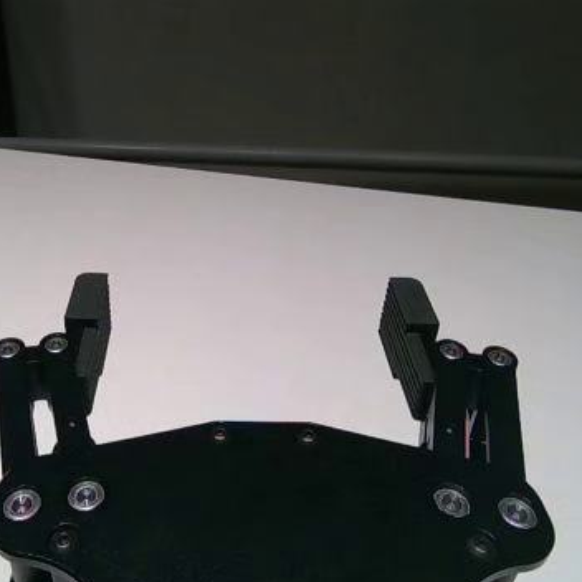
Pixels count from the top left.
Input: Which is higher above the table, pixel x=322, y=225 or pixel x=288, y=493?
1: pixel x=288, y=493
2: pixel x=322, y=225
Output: 1: pixel x=288, y=493
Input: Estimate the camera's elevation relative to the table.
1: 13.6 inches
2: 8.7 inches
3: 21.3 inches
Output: 2: 8.7 inches
